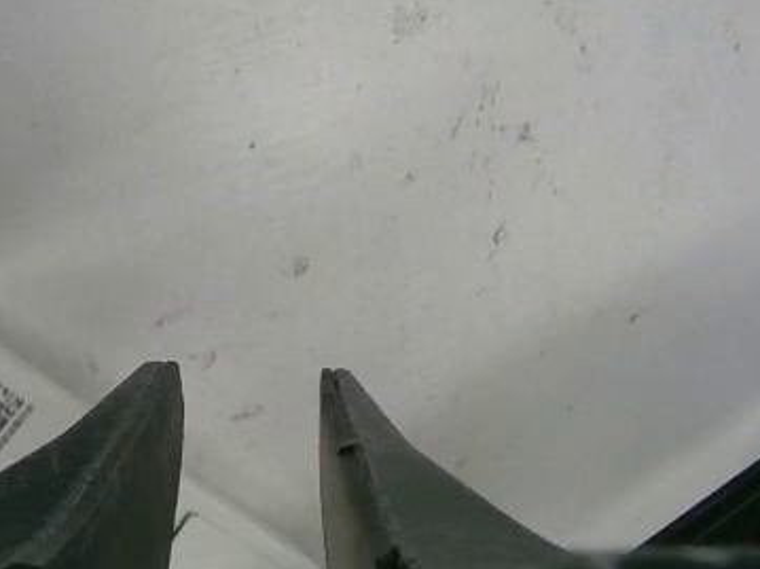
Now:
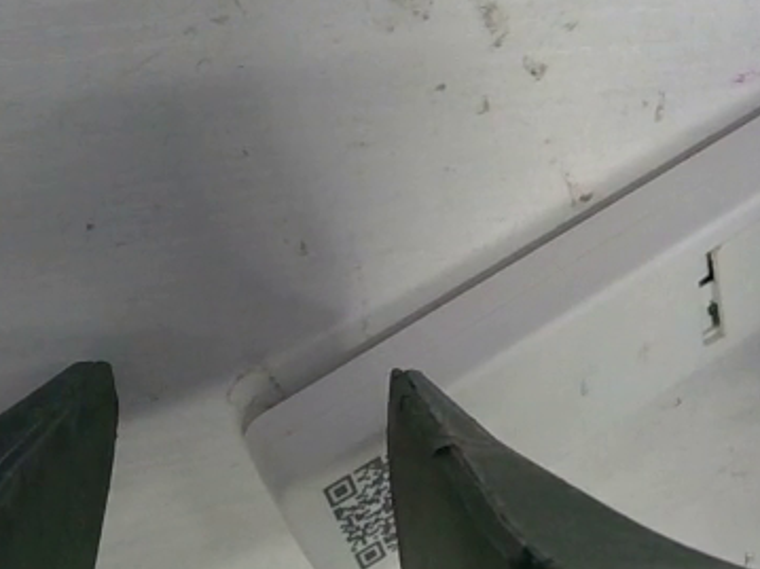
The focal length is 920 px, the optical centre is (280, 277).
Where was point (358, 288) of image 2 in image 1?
out of view
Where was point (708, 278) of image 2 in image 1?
moved
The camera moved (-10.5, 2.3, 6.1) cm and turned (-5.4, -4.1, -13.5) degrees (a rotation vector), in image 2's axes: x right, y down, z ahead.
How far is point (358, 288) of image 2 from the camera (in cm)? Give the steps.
Same point in image 1: out of view, so can't triangulate
Estimated depth ≈ 16.6 cm
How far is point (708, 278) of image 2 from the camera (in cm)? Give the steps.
Same point in image 1: it moved, so can't triangulate
Estimated depth ≈ 17.0 cm
